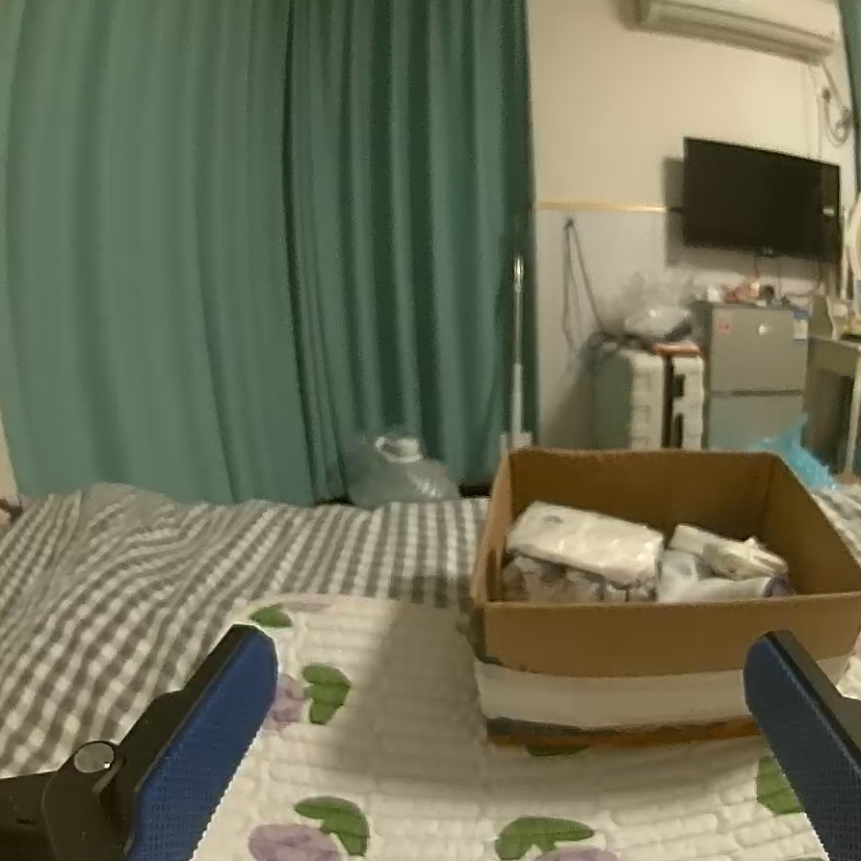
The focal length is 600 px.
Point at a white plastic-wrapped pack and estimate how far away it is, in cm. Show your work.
Pixel: (560, 553)
Edges: (505, 547), (657, 565)
Size in the image = sqrt((657 - 505)^2 + (565 - 547)^2) = 153 px
Actual size: about 7.9 cm
Distance from the camera = focal length * actual size / size in the image = 600 * 7.9 / 153 = 31.0 cm
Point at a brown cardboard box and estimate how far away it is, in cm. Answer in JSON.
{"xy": [727, 492], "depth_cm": 43.8}
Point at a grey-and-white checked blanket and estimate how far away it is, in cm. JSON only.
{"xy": [37, 644], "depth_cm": 28.4}
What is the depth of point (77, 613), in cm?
31.7
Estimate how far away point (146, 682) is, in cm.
29.8
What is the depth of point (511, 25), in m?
1.807
